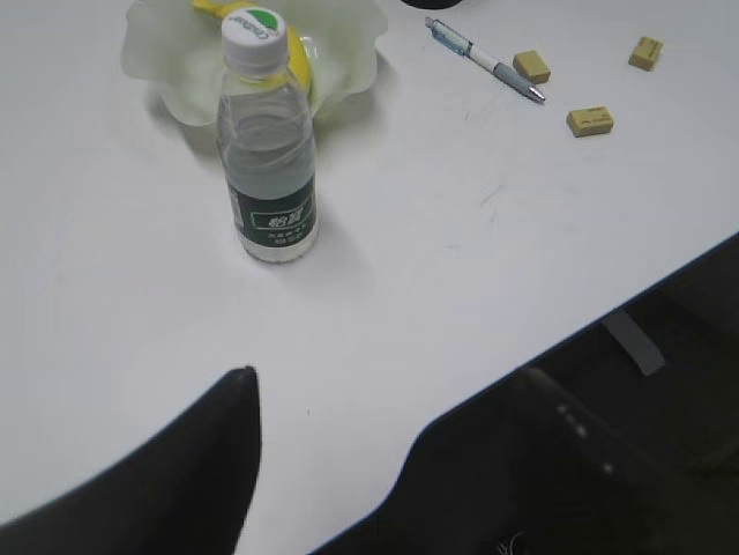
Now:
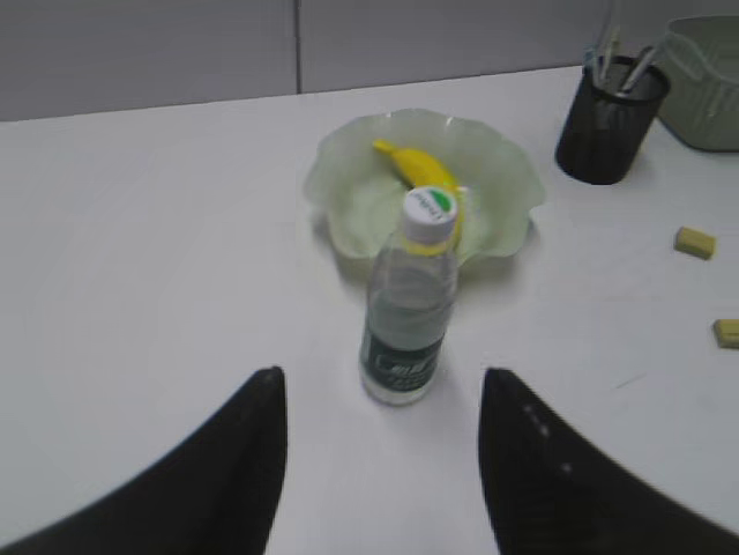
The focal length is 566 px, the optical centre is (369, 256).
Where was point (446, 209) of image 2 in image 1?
[272, 27]
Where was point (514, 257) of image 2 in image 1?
[371, 96]
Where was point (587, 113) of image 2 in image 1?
out of view
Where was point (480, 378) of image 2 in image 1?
[362, 219]
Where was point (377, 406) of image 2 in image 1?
[266, 268]
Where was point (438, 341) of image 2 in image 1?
[308, 183]
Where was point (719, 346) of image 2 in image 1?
[575, 135]
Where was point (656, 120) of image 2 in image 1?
out of view
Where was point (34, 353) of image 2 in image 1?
out of view
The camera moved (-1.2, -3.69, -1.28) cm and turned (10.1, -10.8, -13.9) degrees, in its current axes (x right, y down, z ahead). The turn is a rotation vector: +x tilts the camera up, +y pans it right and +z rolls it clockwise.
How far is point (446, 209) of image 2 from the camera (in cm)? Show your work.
Match in image 1: (272, 27)
Lens distortion: small
Corrected for the turn = (272, 27) rotated by (-10.1, 10.8, 13.9) degrees = (424, 134)
Shift in y = 134 − 209 = -75 px
Pixels from centre = 134 − 256 = -122 px
Depth = (focal length × move down − pixels from centre × move ahead) / shift = (566 × (-3.69) − (-122) × (-1.28)) / (-75) = (-2088.54 − 156.16) / (-75) = -2244.7 / (-75) = 29.9 cm
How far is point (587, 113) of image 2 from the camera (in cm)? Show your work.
Match in image 1: out of view, so can't triangulate
Estimated depth ≈ 55.6 cm
